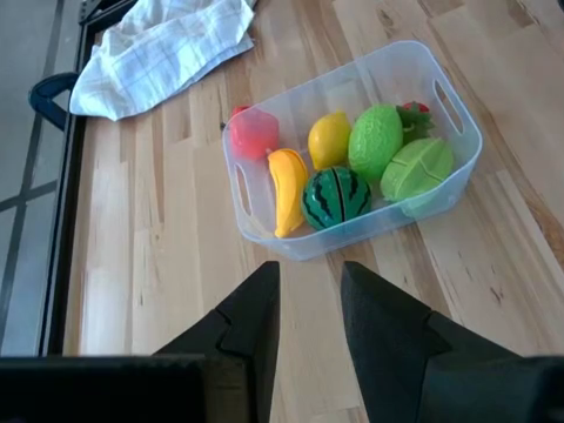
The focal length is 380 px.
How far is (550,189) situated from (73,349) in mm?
498

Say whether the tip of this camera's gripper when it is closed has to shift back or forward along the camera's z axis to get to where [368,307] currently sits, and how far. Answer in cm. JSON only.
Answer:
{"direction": "back", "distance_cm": 2.7}

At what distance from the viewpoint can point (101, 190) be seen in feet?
1.681

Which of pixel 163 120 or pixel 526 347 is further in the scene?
pixel 163 120

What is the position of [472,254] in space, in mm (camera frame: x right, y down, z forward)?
(160, 36, 316)

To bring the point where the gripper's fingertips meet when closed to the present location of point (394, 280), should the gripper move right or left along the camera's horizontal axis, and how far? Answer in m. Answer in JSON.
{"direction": "right", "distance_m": 0.087}

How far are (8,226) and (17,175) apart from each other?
0.335 meters

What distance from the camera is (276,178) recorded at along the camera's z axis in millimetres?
365

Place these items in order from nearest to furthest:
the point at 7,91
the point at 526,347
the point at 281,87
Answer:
the point at 526,347, the point at 281,87, the point at 7,91

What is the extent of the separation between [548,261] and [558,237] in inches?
0.87

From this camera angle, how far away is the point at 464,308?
30.1cm

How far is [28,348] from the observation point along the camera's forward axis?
5.360 ft

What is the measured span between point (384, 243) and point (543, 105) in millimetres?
196

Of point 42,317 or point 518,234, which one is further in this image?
point 42,317

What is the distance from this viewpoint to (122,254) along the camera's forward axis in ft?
1.483

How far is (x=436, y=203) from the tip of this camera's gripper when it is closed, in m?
0.238

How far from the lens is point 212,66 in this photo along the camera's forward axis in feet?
1.732

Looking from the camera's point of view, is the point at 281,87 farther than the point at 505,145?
Yes

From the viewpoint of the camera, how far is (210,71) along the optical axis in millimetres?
538

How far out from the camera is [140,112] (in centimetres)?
55.0

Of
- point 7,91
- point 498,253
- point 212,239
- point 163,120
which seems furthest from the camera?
point 7,91

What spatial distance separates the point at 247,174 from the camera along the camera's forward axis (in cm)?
41.7

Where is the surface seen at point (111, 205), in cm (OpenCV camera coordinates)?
(-22.3, -0.8, 49.5)

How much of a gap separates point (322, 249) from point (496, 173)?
0.169 m

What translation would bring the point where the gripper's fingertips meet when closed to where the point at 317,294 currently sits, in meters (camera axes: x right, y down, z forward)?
(0.022, 0.055, 0.237)

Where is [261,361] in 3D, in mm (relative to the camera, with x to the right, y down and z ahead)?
(-4, 28, 70)

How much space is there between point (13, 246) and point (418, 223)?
86.68 inches
